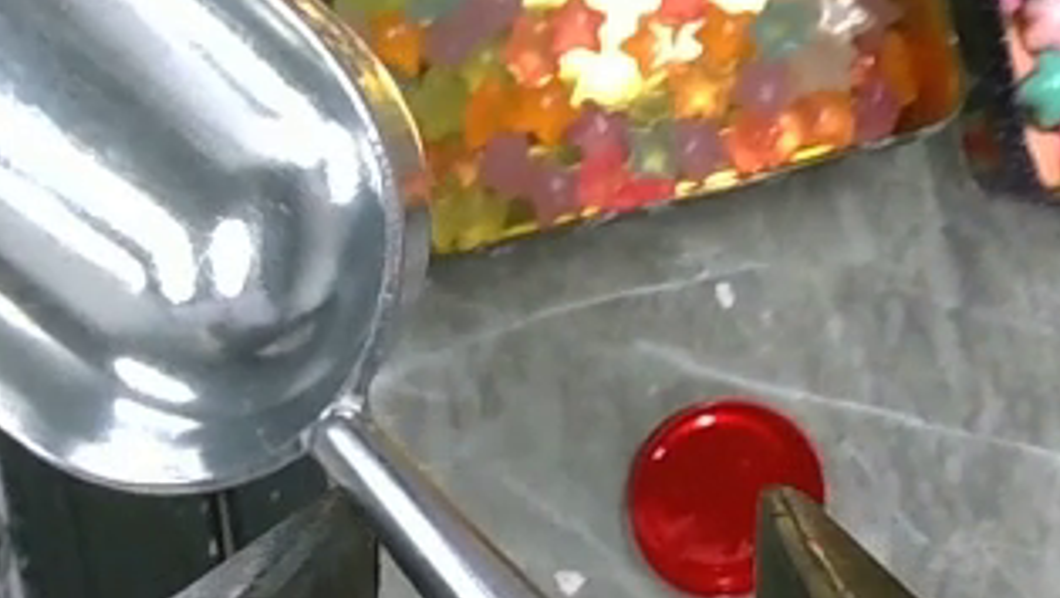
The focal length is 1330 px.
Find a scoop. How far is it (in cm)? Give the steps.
Location: (89, 150)
Endpoints: (137, 488), (424, 179)
Size in pixels = sqrt((424 - 137)^2 + (488 - 179)^2) = 422 px
Real size ≈ 4.9 cm
Distance = focal length * real size / size in pixels = 1330 * 4.9 / 422 = 15.4 cm
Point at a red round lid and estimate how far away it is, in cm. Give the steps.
Location: (697, 481)
Endpoints: (656, 569), (778, 412)
Size in pixels = sqrt((778 - 656)^2 + (569 - 412)^2) = 199 px
Real size ≈ 6.5 cm
Distance = focal length * real size / size in pixels = 1330 * 6.5 / 199 = 43.4 cm
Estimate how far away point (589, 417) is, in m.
0.432
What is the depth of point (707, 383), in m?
0.435
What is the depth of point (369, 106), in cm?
14.1
